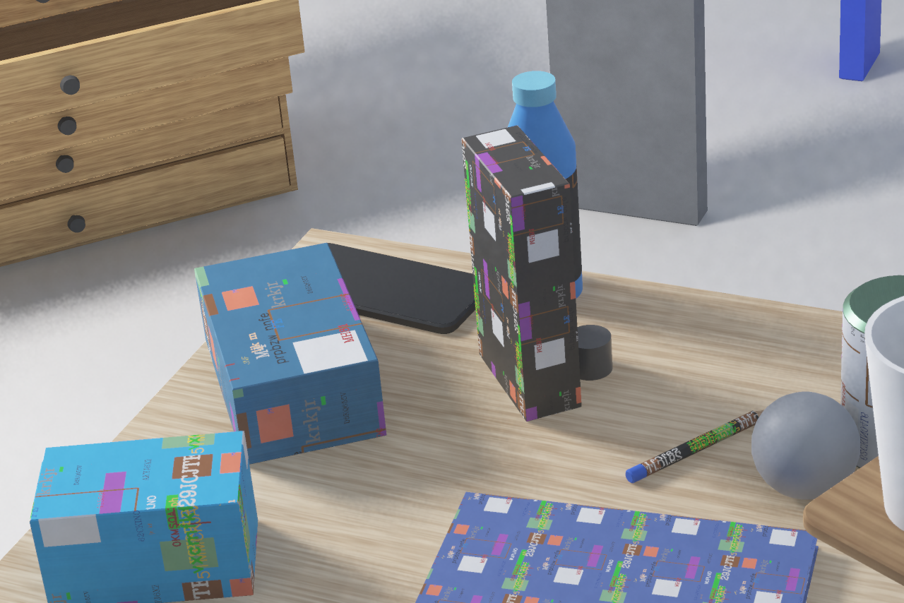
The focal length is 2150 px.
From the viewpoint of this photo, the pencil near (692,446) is 1.38 meters away.
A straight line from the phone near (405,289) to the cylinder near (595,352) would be 0.18 meters long.
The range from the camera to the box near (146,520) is 1.27 meters.
